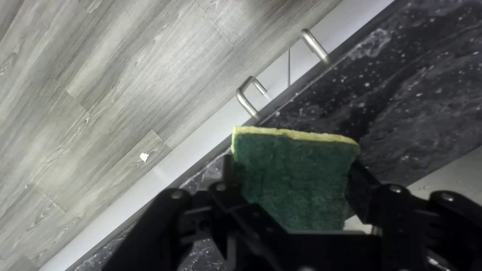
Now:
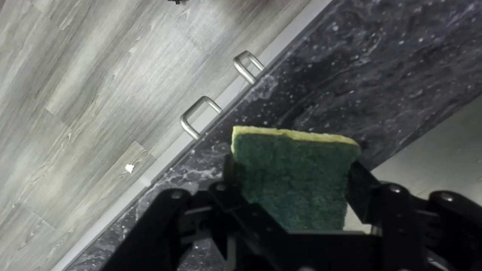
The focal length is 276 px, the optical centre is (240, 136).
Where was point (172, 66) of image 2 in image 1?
[196, 56]
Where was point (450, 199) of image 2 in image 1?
on the gripper
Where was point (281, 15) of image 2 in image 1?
[312, 11]
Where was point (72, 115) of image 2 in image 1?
[91, 100]
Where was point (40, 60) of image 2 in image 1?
[65, 42]
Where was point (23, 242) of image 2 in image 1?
[32, 223]
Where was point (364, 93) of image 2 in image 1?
out of view
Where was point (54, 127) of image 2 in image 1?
[72, 111]
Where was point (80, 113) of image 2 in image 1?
[100, 98]
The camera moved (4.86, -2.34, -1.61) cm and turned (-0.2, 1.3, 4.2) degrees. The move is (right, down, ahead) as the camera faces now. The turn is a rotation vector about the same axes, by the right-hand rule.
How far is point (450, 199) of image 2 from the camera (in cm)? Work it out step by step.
Same point in image 1: it moves with the camera, so can't triangulate
Depth by eye ≈ 11.2 cm
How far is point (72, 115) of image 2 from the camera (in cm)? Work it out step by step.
Same point in image 1: (91, 100)
Lens distortion: small
With the camera's turn undone = (91, 100) rotated by (0.2, -1.3, -4.2) degrees = (80, 110)
Shift in x = 80 − 72 = 8 px, too small to triangulate
Depth by eye ≈ 124.4 cm
